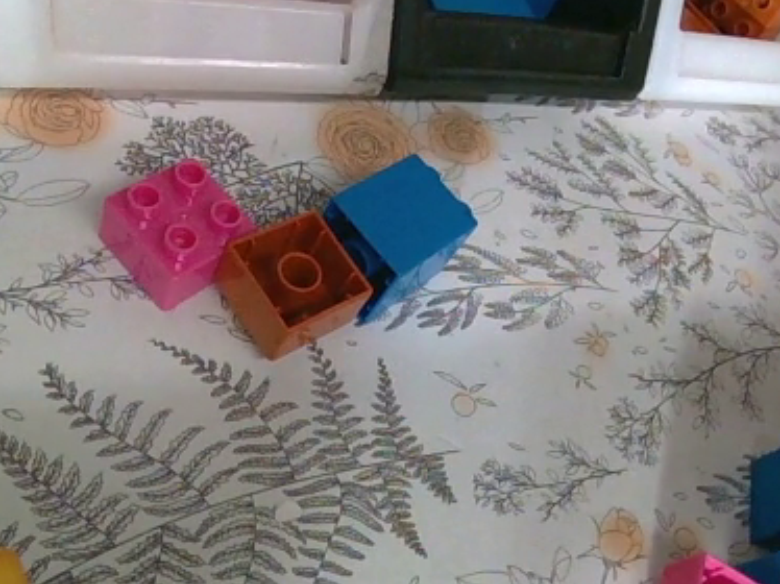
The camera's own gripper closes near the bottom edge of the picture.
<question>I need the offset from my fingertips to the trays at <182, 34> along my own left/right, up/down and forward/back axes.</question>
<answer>73 mm left, 34 mm up, 180 mm forward</answer>
